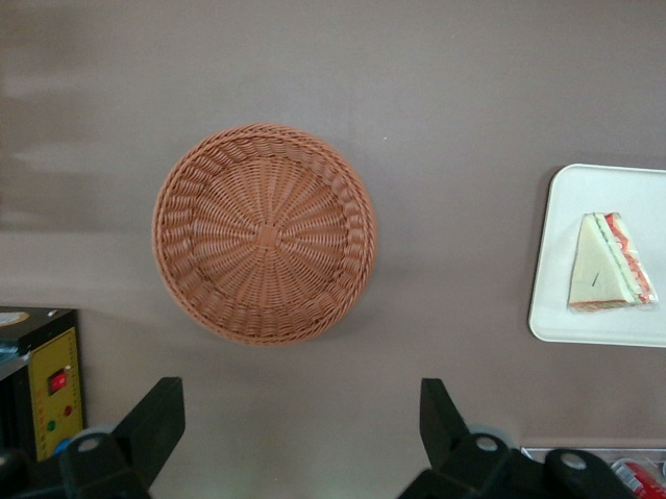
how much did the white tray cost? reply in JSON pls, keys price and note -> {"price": null, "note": "can't tell the price of the white tray from a photo"}
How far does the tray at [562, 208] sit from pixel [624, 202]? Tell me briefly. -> Approximately 93 mm.
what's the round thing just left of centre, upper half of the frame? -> It's a round, reddish-brown woven wicker basket.
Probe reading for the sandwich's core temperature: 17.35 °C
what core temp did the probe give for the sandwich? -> The probe gave 17.35 °C for the sandwich's core.
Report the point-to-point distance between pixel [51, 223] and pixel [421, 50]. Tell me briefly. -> ~568 mm
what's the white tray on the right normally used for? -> serving or carrying food
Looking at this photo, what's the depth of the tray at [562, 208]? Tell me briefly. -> Depth: 583 mm.
